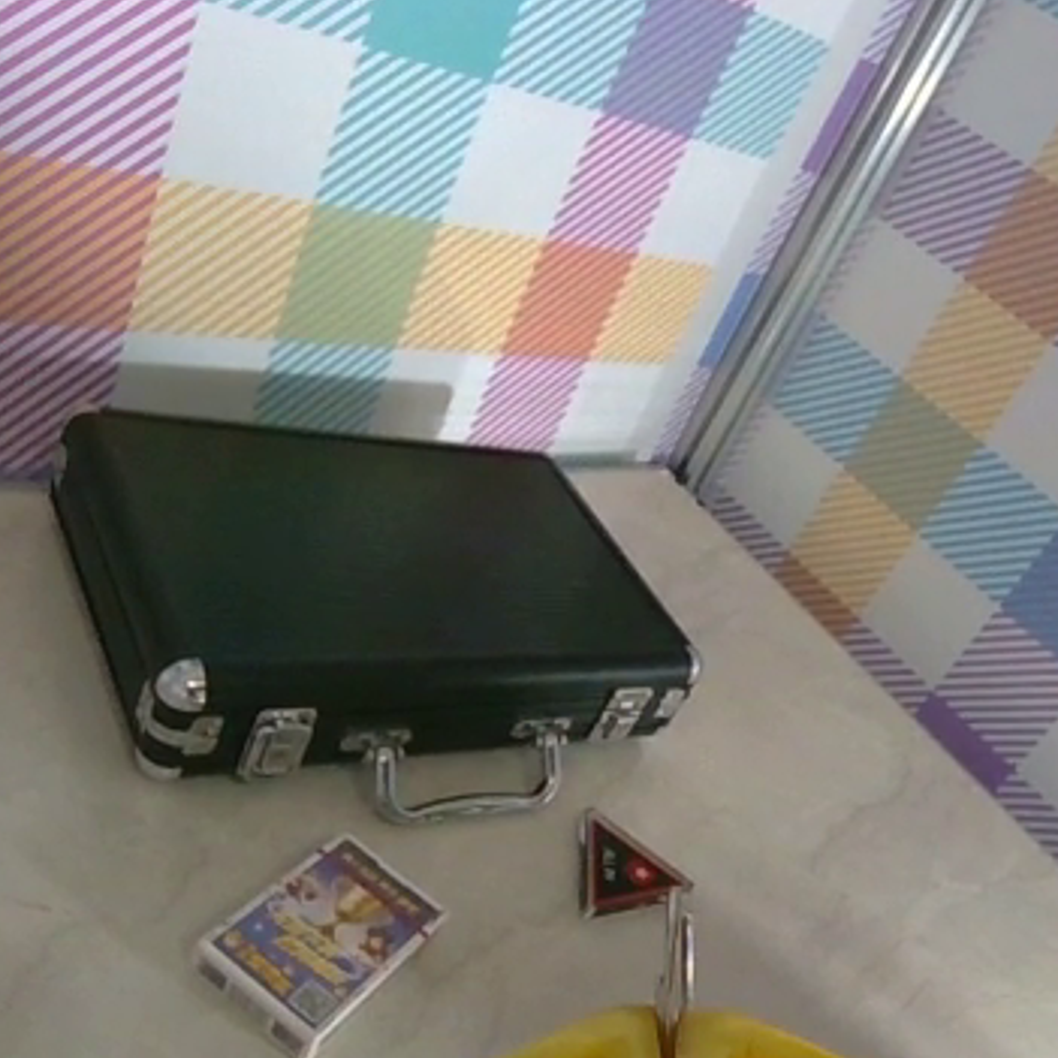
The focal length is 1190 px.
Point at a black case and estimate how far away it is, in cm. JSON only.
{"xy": [302, 598], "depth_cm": 54.7}
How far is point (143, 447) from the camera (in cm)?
57.9
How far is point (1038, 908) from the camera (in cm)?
74.7
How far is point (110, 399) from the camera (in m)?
0.657
